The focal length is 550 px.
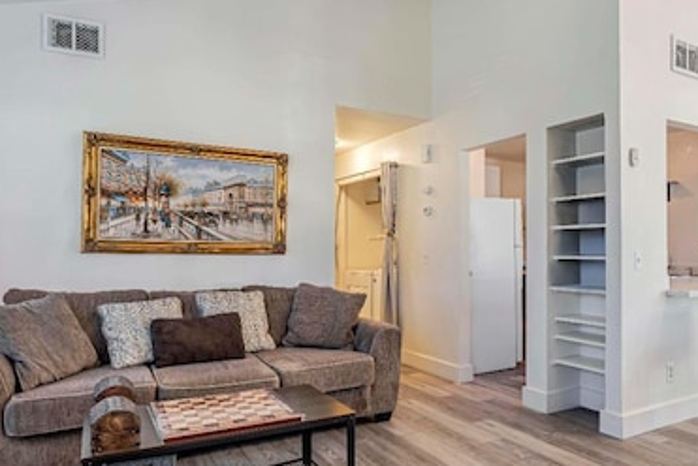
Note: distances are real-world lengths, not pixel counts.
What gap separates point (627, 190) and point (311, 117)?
264cm

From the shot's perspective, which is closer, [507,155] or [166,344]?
[166,344]

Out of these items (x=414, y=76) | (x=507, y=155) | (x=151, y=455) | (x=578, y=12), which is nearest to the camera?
(x=151, y=455)

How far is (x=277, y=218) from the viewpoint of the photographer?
4.58 meters

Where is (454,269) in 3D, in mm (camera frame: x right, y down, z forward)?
(971, 337, 4868)

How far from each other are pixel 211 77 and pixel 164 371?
7.52 feet

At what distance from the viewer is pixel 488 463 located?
2962mm

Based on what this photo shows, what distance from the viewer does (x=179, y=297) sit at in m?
3.98

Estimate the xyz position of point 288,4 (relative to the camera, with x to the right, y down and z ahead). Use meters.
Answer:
(-0.48, -1.91, 4.70)

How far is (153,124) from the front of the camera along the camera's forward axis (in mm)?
4237

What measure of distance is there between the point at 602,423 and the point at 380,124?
3402mm

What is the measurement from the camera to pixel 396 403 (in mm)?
3804

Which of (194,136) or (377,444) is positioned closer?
(377,444)

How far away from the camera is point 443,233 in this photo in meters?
5.01

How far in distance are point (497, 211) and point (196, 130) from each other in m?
2.73

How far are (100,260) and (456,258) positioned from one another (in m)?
2.82

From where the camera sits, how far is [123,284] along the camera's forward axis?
412 cm

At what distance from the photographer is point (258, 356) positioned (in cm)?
376

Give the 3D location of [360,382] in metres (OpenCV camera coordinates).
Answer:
(0.09, 1.00, 3.62)

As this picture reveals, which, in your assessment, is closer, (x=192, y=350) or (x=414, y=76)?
(x=192, y=350)

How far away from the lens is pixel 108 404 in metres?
2.24

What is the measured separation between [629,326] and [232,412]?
2.47 meters

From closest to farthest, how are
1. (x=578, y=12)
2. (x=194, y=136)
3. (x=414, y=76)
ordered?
(x=578, y=12)
(x=194, y=136)
(x=414, y=76)
